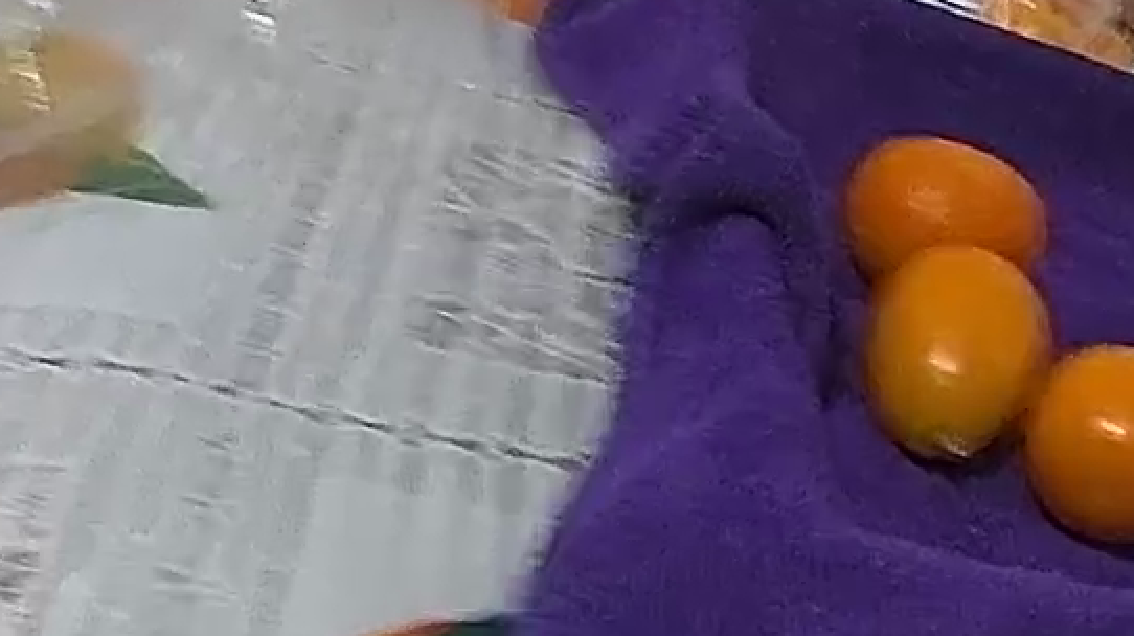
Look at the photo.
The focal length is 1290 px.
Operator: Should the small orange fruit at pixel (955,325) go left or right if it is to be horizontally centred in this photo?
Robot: left
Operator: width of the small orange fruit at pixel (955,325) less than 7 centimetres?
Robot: Yes
